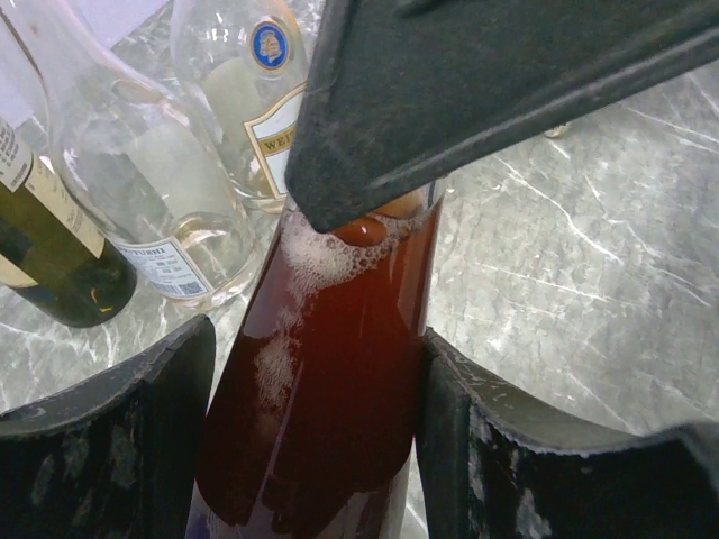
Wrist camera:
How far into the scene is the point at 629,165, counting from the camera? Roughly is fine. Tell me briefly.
It's roughly 39 centimeters from the lens.
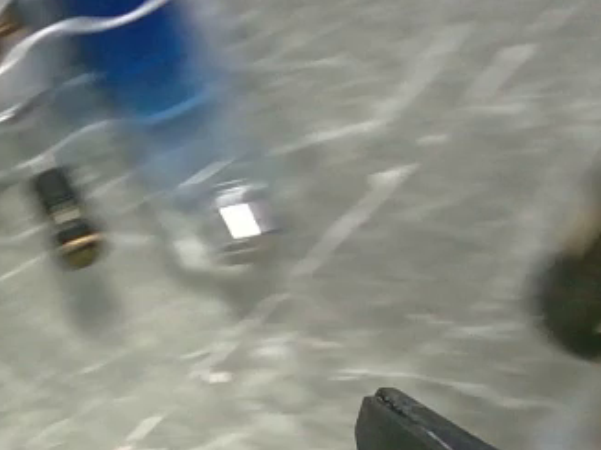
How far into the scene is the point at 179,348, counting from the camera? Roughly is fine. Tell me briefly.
It's roughly 46 centimeters from the lens.
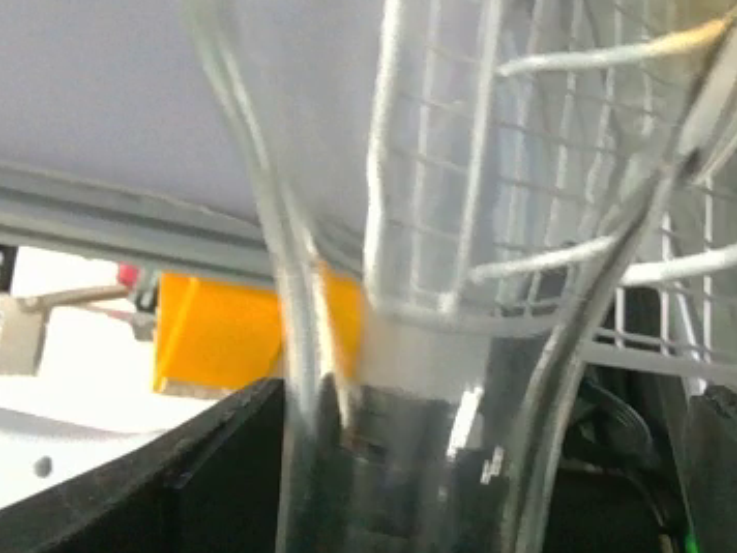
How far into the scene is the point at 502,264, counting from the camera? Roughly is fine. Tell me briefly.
It's roughly 11 centimeters from the lens.
